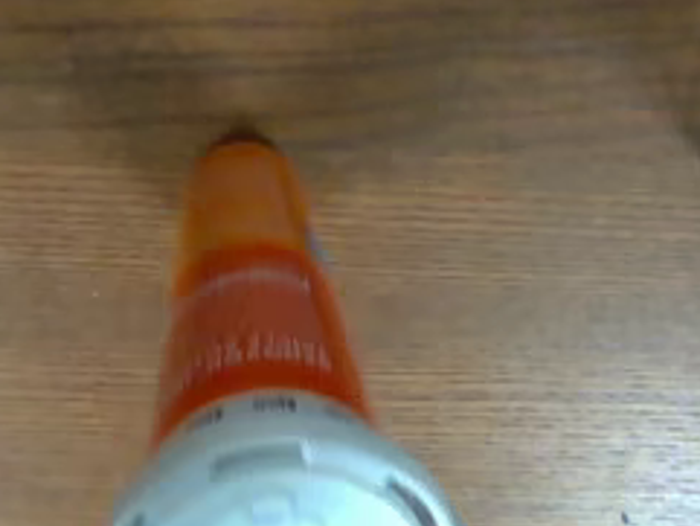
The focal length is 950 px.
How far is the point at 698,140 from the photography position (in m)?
0.224

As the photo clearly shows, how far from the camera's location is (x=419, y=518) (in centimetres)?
8.4

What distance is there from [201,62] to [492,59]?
65 millimetres

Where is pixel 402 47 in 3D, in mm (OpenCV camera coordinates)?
(11, -47, 210)

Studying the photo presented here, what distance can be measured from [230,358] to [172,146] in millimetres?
118

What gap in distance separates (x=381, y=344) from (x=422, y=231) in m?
0.029

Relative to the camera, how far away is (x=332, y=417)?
0.088 m

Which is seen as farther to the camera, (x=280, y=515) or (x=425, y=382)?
(x=425, y=382)

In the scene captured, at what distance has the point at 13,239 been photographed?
0.210 m

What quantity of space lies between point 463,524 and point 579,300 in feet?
0.217

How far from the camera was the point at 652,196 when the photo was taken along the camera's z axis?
0.743ft

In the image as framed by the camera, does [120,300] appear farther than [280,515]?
Yes

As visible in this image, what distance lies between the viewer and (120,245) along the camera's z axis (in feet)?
0.701

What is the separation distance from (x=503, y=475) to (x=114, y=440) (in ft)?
0.324

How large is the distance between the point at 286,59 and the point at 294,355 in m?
0.120

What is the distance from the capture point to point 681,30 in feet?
0.711

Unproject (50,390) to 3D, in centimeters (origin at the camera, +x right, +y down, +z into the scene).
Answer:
(-7.3, 3.1, 22.2)

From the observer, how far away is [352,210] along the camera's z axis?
0.718 ft

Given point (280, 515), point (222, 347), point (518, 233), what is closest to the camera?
point (280, 515)

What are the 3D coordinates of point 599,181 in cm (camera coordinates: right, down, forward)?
(5.7, -1.9, 22.4)

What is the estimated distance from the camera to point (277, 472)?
0.263 ft

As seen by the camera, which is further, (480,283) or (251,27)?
(480,283)

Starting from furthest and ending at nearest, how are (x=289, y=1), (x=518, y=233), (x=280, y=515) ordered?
(x=518, y=233) > (x=289, y=1) > (x=280, y=515)
